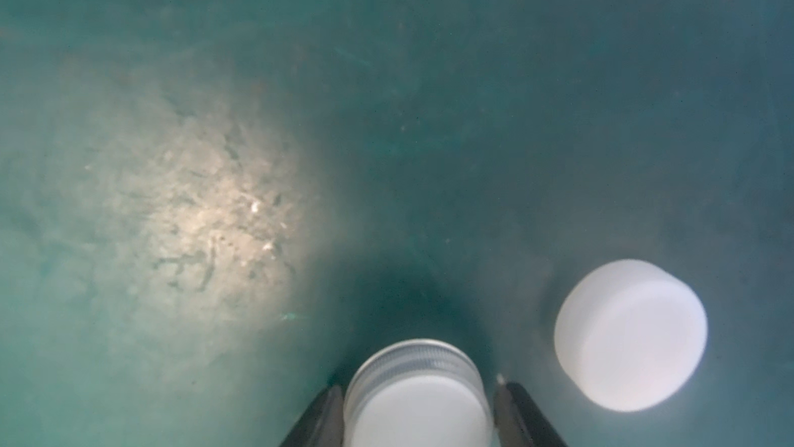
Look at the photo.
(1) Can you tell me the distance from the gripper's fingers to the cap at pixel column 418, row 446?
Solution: 12 mm
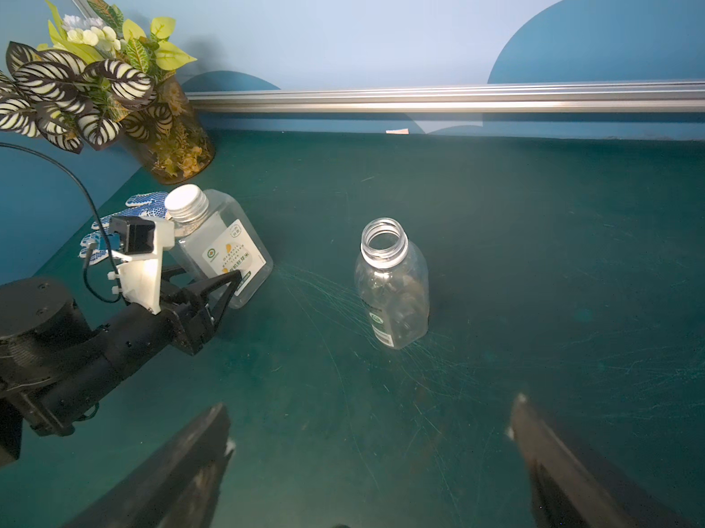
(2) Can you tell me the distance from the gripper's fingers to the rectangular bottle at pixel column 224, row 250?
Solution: 337 mm
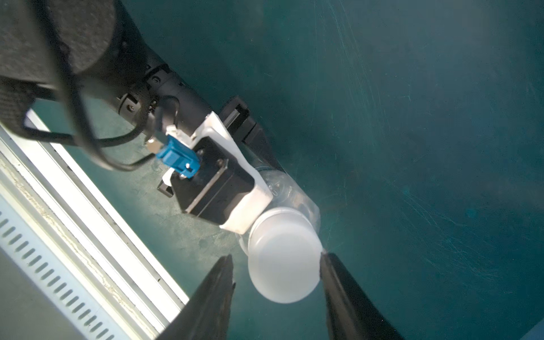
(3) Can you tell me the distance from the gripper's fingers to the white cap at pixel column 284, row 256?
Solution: 12 mm
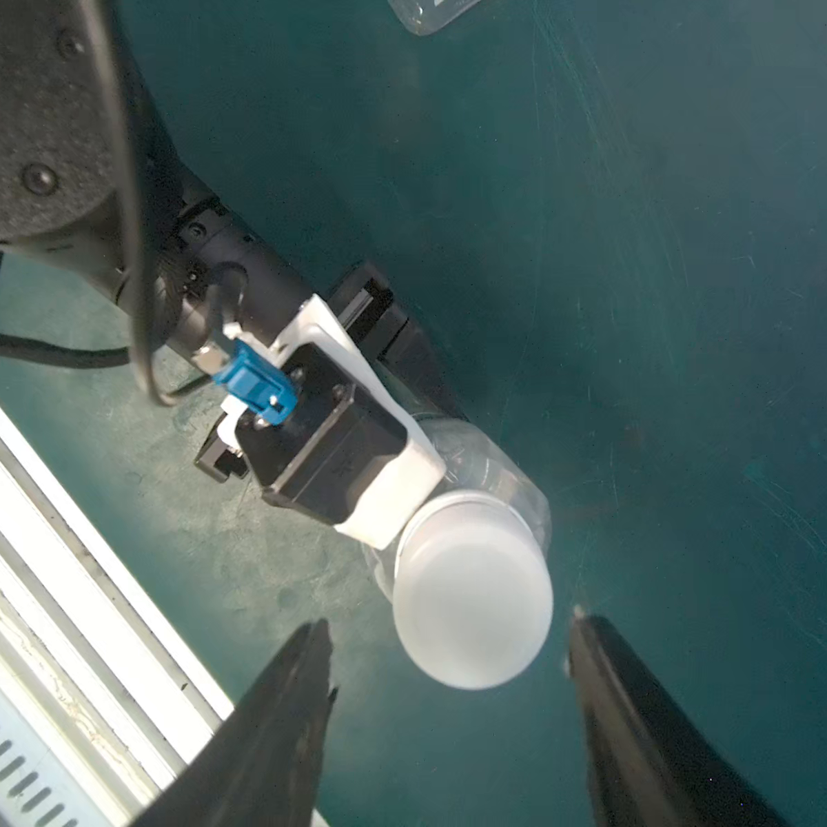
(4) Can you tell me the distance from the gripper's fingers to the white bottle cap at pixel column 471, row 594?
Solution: 23 mm
